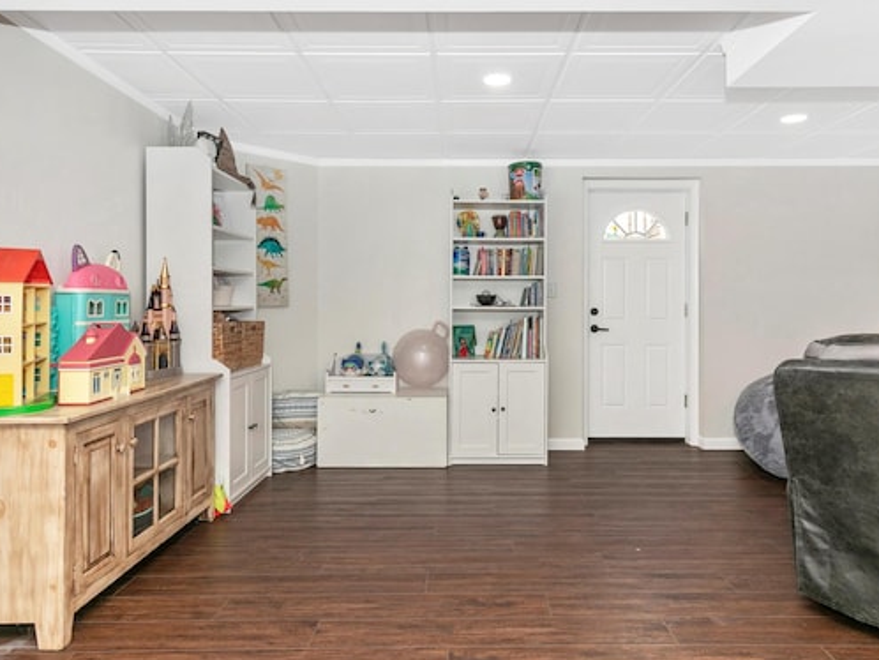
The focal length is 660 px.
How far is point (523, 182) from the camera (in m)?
4.898
